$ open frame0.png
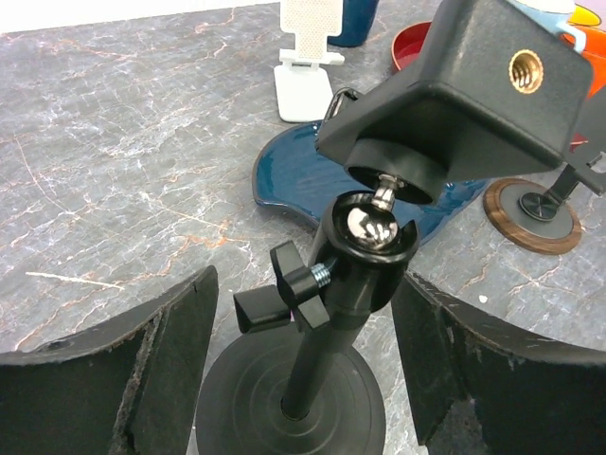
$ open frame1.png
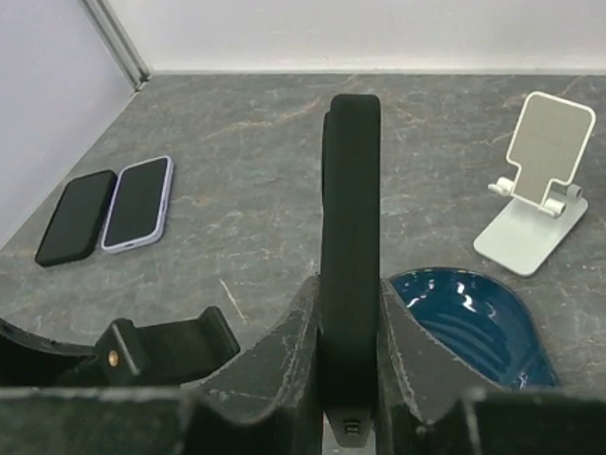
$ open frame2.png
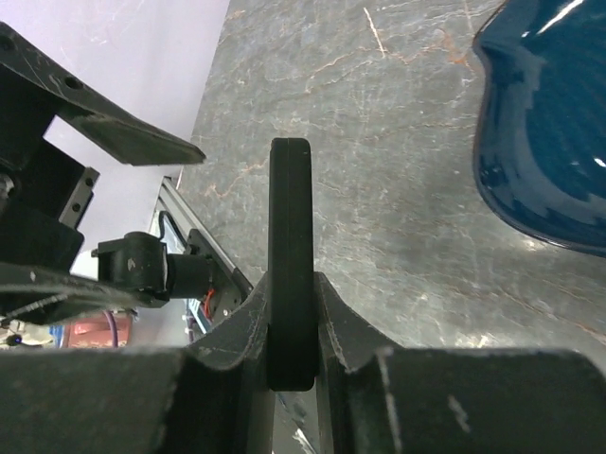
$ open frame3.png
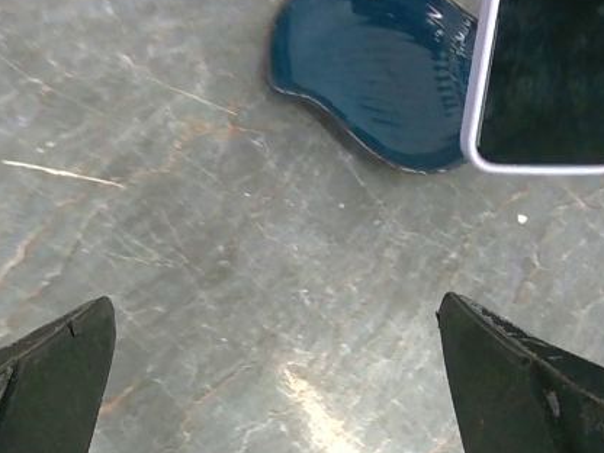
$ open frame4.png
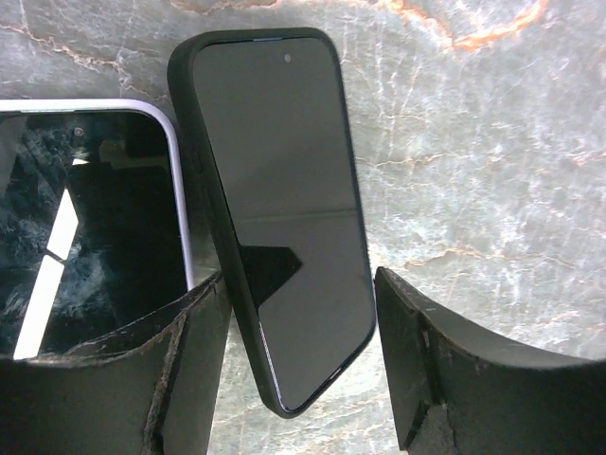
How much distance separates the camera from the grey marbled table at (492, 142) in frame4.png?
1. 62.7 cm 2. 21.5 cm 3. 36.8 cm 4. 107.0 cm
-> 2.
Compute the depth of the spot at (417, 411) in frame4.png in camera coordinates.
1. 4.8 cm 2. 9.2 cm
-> 2.
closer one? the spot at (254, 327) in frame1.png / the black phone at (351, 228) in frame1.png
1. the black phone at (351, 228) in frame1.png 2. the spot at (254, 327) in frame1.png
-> 1.
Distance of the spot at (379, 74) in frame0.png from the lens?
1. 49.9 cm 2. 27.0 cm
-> 1.
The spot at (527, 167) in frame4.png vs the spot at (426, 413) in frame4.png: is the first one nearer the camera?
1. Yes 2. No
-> 2.
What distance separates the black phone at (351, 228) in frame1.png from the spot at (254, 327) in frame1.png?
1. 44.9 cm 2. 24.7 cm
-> 1.
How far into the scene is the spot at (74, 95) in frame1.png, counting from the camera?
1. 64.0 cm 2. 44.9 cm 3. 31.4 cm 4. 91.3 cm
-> 4.
